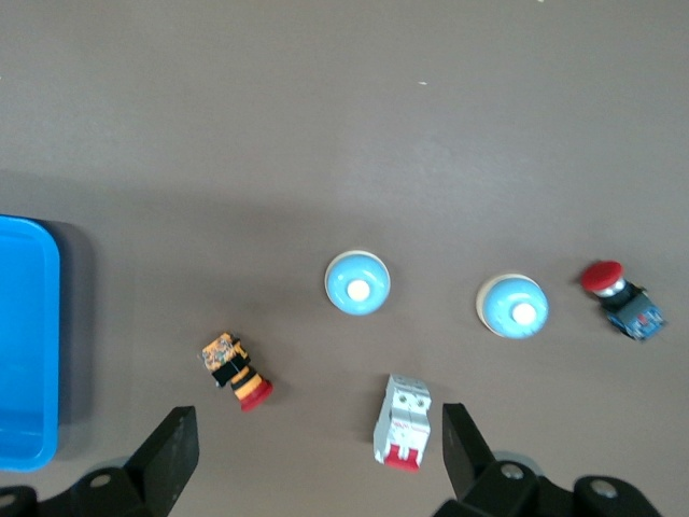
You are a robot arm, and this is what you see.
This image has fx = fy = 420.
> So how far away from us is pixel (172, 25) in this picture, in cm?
38.4
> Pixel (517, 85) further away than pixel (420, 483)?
No
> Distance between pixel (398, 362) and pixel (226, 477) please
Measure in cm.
23.1
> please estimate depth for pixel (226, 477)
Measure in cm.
45.6
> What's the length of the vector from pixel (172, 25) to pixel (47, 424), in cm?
41.2
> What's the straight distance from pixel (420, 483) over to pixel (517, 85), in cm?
41.9
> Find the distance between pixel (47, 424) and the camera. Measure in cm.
41.7
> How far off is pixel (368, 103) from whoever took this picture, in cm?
39.2
